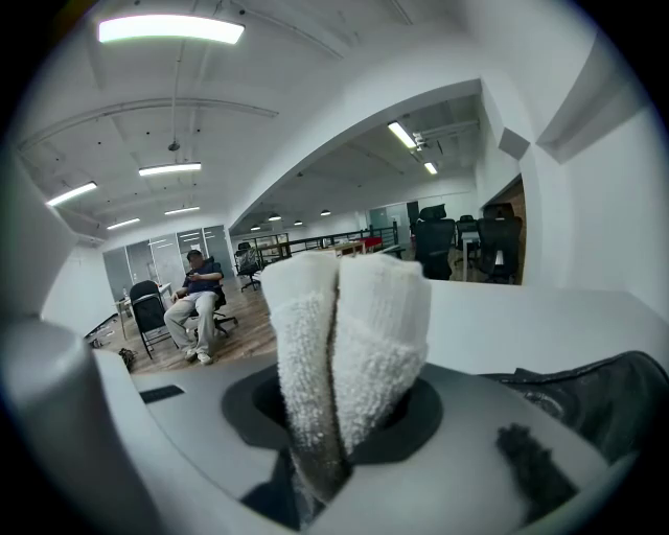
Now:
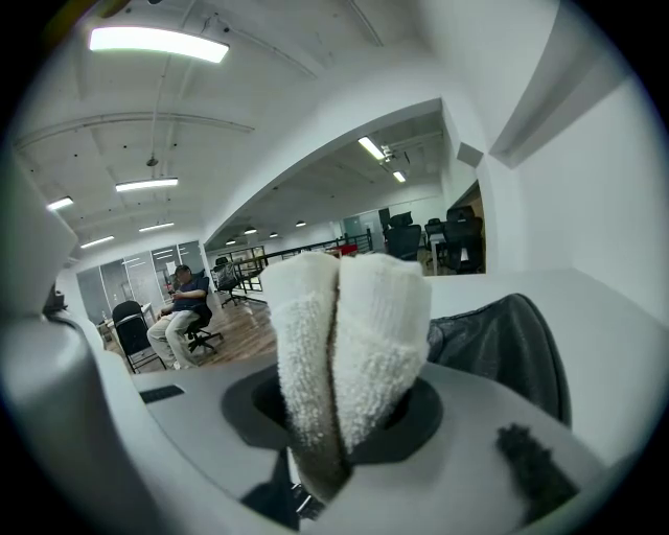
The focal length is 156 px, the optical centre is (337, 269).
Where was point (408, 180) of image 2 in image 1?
[440, 172]
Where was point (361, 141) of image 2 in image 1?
[391, 127]
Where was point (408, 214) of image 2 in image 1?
[440, 207]
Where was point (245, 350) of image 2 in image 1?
[256, 337]
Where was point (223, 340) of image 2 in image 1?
[237, 324]
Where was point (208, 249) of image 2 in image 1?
[233, 233]
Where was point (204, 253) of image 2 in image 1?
[228, 237]
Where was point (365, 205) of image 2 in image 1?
[393, 196]
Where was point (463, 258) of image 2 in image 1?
[498, 262]
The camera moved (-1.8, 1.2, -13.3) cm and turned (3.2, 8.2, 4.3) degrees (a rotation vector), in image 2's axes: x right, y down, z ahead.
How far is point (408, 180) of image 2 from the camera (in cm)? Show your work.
Match in image 1: (440, 172)
Lens distortion: too large to triangulate
Depth ≈ 479.7 cm
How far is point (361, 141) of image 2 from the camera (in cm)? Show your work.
Match in image 1: (391, 127)
Lens distortion: too large to triangulate
Depth ≈ 255.5 cm
